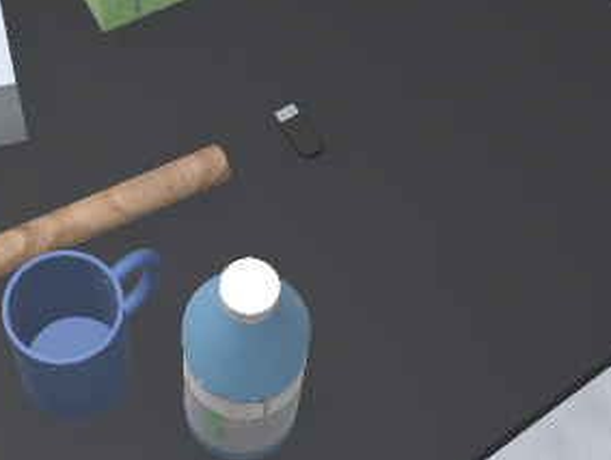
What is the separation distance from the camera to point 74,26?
101.4cm

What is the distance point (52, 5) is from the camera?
1.021 m

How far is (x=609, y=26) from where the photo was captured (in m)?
1.041

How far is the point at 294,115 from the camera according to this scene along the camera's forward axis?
0.984m
